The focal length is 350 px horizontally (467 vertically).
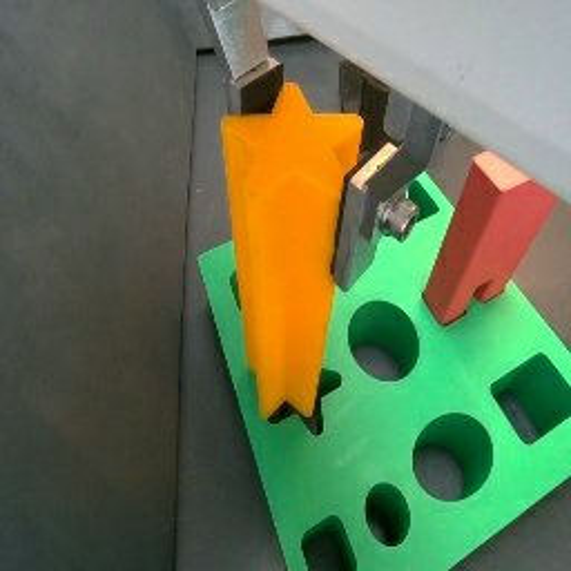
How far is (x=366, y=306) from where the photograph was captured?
282mm

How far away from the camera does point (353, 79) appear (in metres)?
0.47

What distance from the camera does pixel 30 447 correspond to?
202 mm

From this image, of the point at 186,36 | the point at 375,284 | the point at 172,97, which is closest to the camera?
the point at 375,284

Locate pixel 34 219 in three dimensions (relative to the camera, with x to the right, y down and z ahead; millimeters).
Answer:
(-179, -38, 254)

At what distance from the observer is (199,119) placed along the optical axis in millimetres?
484

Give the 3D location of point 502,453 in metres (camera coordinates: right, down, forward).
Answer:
(0.144, 0.080, 0.222)

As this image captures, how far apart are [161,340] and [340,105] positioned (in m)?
0.35

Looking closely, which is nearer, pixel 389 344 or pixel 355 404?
pixel 355 404

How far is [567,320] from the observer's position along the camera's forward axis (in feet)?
1.05

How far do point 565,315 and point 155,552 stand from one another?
379 millimetres

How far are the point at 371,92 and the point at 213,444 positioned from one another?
1.061 feet

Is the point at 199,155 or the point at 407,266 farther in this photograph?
the point at 199,155

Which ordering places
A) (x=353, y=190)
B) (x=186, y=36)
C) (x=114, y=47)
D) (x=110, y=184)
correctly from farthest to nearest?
(x=186, y=36) > (x=114, y=47) > (x=110, y=184) > (x=353, y=190)

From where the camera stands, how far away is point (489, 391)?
0.792ft

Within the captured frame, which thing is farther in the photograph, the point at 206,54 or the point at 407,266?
the point at 206,54

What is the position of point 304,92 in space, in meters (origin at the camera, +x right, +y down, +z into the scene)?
(0.037, -0.213, 0.505)

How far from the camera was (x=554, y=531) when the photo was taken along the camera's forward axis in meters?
0.24

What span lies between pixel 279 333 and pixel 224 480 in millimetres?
141

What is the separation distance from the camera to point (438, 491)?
0.840ft

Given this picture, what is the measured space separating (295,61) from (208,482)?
0.48 m

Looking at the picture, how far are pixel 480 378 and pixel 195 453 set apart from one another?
219mm

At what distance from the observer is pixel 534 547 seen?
24.0cm
